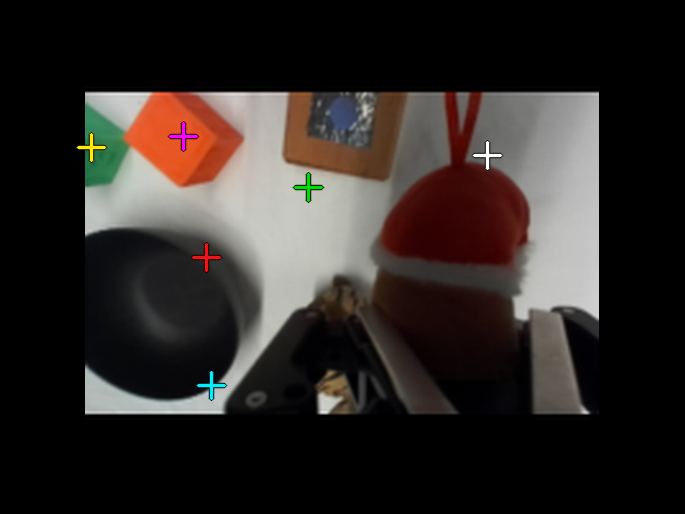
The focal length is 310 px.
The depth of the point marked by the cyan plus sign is 300 millimetres.
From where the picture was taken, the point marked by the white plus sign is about 266 millimetres away.
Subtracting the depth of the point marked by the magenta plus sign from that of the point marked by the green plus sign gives 50 millimetres.
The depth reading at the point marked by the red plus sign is 276 millimetres.
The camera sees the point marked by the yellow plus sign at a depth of 263 millimetres.
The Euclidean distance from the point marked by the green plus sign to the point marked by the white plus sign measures 163 millimetres.
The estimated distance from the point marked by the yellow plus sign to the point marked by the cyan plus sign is 233 millimetres.
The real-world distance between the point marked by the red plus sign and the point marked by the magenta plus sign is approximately 99 millimetres.
